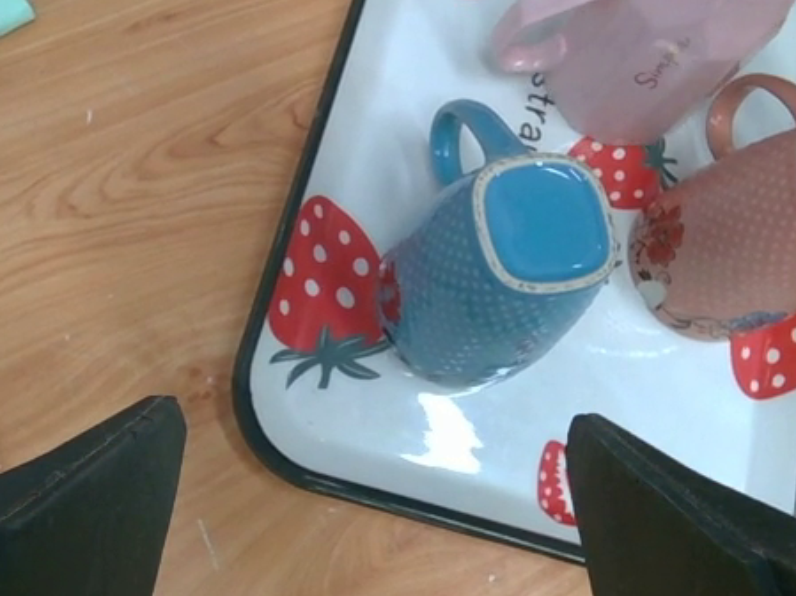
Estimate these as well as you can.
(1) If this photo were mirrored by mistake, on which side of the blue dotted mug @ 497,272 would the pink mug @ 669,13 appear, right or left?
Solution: left
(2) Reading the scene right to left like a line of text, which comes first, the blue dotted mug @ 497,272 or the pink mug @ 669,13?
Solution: the pink mug
